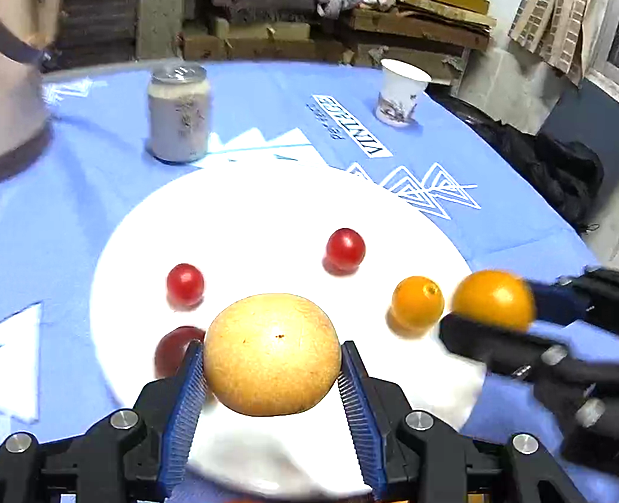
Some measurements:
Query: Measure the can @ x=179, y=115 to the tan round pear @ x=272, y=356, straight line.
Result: About 28.1 cm apart.
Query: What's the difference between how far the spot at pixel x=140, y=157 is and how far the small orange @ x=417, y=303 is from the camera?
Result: The spot at pixel x=140, y=157 sits 11.5 cm further back.
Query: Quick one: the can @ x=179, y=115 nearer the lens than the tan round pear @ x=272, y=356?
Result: No
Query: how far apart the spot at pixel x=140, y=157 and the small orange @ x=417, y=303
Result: Looks like 29.8 cm.
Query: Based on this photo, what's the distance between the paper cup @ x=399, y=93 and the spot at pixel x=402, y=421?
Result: Roughly 47.5 cm in a straight line.
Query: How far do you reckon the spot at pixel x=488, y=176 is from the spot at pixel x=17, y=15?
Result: I'd say 58.7 cm.
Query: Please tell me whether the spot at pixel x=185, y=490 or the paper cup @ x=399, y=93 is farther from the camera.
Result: That's the paper cup @ x=399, y=93.
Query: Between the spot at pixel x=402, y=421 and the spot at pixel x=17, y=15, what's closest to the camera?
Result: I'd say the spot at pixel x=402, y=421.
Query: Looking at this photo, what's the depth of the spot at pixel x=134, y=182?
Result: It's 31.4 cm away.
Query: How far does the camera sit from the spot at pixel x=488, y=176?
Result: The camera is 45.6 cm from the spot at pixel x=488, y=176.
